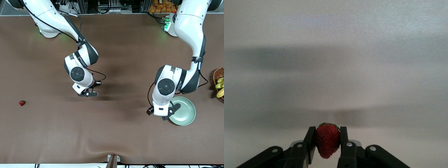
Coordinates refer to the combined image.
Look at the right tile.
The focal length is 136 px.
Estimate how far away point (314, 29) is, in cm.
16.2
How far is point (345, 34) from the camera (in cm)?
16.1
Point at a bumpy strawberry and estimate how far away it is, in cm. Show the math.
Location: (327, 139)
Endpoints: (327, 123), (327, 158)
Size in pixels = 158 - 123 = 35 px
Physical size ≈ 3.3 cm
Distance = focal length * physical size / size in pixels = 136 * 3.3 / 35 = 12.8 cm
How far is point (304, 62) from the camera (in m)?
0.175
